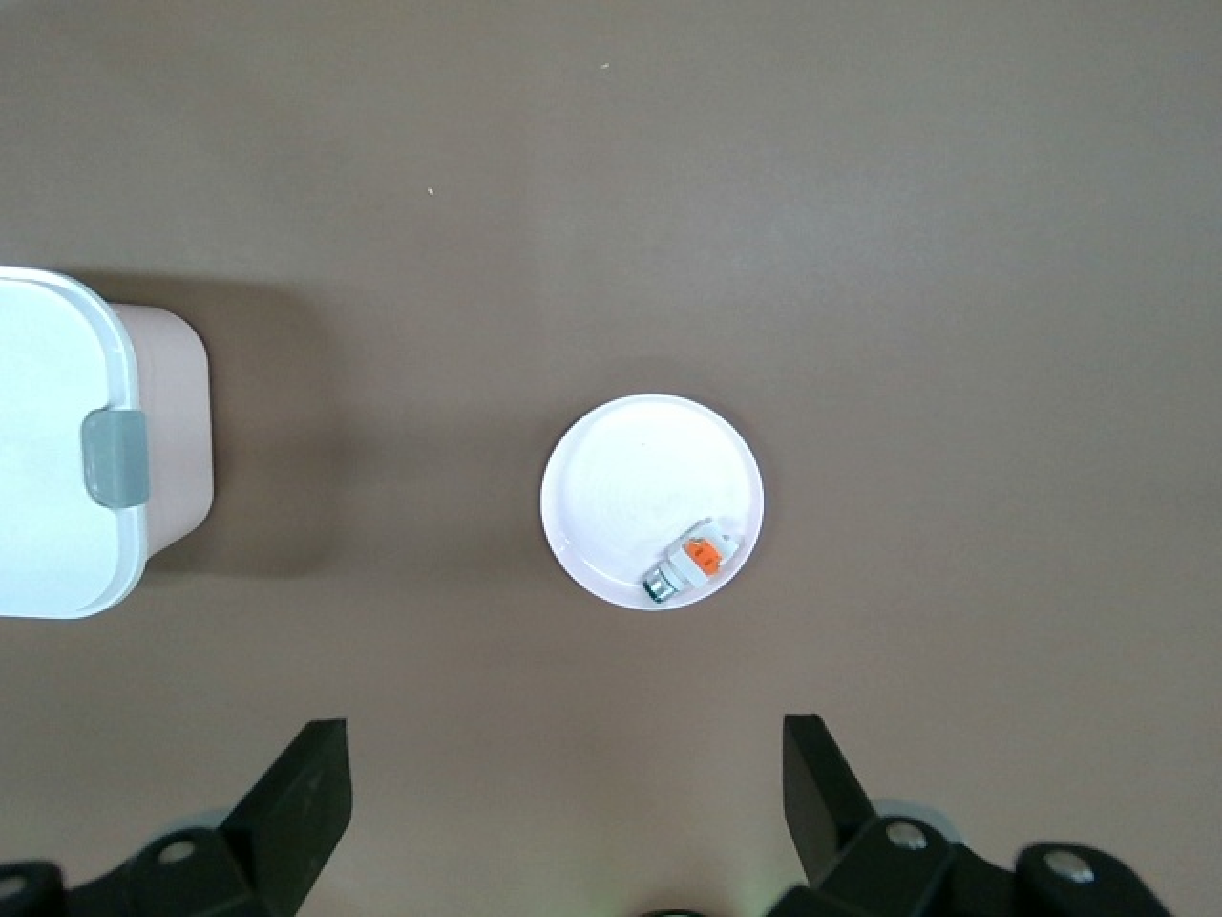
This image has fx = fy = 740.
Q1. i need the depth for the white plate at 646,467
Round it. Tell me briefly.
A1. Its depth is about 62 centimeters.

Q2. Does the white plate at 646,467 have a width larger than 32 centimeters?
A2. No

